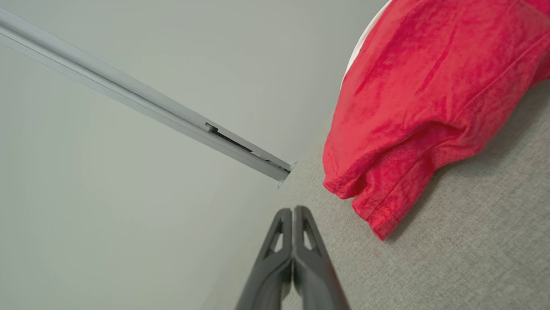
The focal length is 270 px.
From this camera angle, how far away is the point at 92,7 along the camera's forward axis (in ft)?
2.103

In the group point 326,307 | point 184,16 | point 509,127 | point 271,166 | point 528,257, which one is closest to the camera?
point 326,307

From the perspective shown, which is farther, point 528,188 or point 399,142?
point 399,142

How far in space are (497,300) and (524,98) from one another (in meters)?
0.132

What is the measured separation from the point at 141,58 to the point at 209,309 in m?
0.578

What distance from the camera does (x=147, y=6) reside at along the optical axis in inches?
25.62

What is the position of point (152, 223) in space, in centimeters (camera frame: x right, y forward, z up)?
(-37.3, 83.5, -20.9)

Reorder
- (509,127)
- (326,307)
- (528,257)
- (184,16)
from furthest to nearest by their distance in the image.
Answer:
(184,16), (509,127), (528,257), (326,307)

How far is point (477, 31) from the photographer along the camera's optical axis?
17.3 cm

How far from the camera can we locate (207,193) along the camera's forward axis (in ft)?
2.695

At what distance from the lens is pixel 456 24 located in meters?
0.183

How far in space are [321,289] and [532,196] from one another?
0.150 meters

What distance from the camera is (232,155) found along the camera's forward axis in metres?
0.789

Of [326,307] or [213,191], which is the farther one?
[213,191]

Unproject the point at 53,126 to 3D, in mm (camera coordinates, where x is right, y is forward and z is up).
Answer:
(-512, 662, 65)

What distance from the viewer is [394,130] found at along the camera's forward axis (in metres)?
0.188

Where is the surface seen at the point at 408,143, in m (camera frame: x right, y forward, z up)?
(0.091, 0.186, 0.008)

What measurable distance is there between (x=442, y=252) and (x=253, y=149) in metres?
0.650

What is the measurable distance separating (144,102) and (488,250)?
75.1 centimetres

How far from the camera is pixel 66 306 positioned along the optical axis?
90.6 centimetres

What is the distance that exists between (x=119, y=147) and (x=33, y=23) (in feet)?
0.994

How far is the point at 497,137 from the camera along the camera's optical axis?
176 mm
